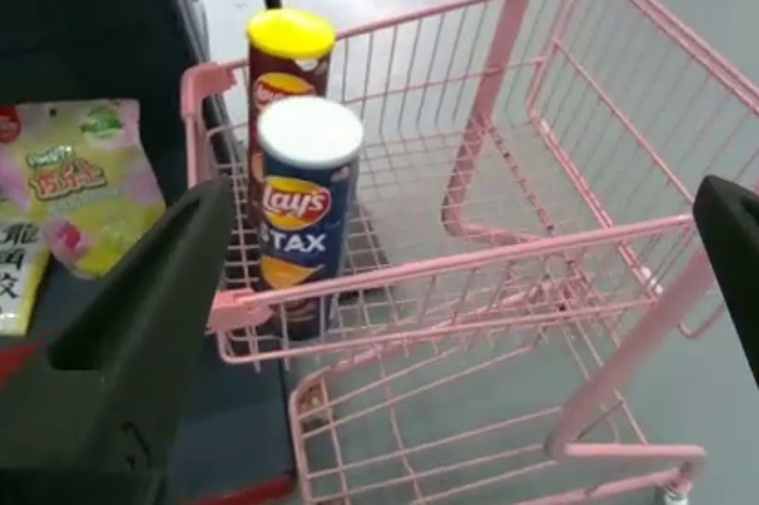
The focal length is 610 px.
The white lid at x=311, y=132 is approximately 6.4 cm in width.
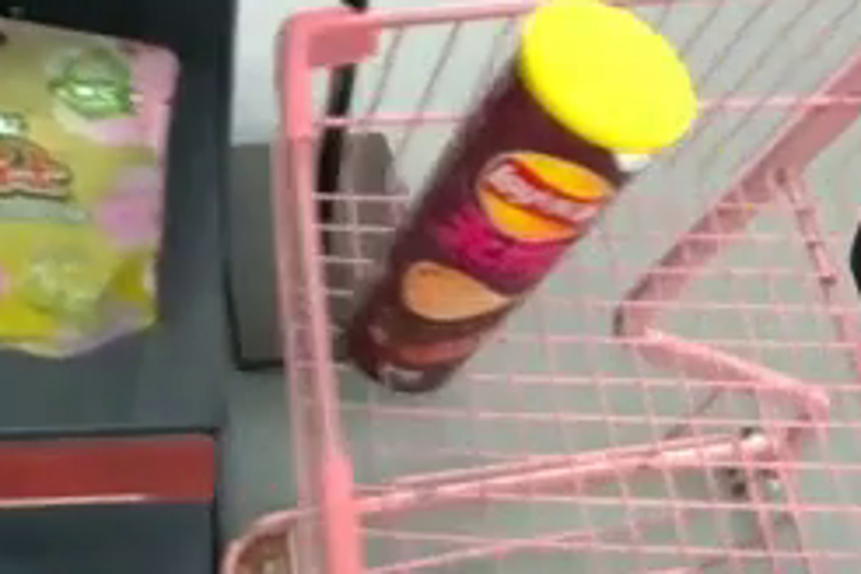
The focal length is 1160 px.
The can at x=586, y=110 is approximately 5.9 cm in width.
